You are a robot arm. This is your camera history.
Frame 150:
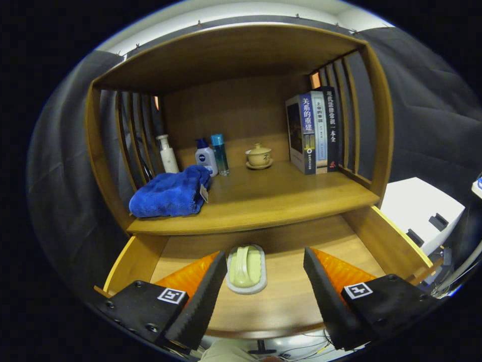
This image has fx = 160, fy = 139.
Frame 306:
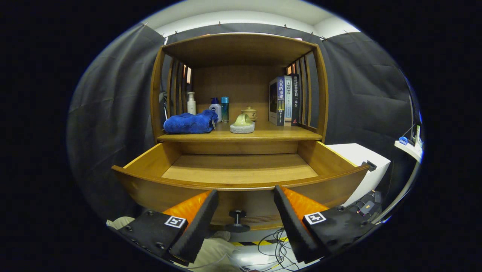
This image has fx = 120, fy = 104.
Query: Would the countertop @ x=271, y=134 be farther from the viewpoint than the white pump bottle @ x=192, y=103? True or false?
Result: False
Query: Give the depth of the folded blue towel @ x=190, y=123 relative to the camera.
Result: Approx. 35.2 centimetres
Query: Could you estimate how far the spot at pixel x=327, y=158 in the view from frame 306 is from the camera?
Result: Approx. 28.4 centimetres
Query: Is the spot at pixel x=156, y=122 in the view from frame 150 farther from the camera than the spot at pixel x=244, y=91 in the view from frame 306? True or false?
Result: False
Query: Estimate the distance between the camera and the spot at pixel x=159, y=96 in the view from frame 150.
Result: Approx. 46.8 centimetres
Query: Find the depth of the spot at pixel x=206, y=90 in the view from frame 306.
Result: Approx. 60.9 centimetres
